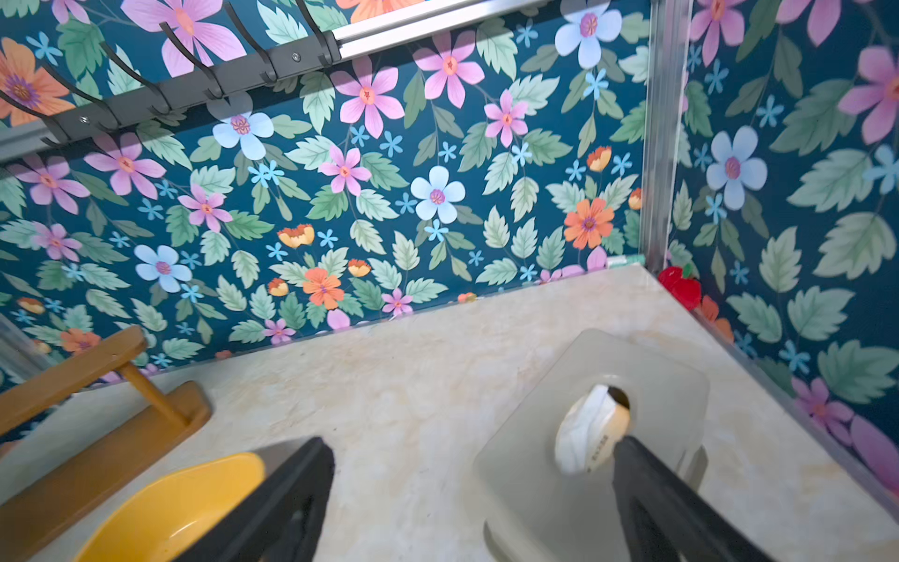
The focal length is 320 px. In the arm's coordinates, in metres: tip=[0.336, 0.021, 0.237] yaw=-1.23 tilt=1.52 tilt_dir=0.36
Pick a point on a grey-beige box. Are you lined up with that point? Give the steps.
Grey-beige box: at (559, 487)
Spot straight below the gripper: below the image
Offset right in the image ~ 0.035 m
Offset up in the image ~ 0.060 m
Image right, in the arm's axes = (cos(yaw), sin(yaw)) = (cos(-1.23), sin(-1.23)) = (0.334, -0.942)
Image up, in the arm's axes = (-sin(yaw), cos(yaw)) = (0.942, 0.334)
Move = offset right * image right + offset up * image up = 0.035 * (0.334, -0.942) + 0.060 * (0.942, 0.334) = (0.068, -0.013) m
Target = tip + move = (0.336, 0.021) + (0.068, -0.013) = (0.404, 0.008) m
Length of the move = sqrt(0.068**2 + (-0.013)**2) = 0.069 m
Lined up (within 0.02 m)? 0.069 >= 0.02, so no
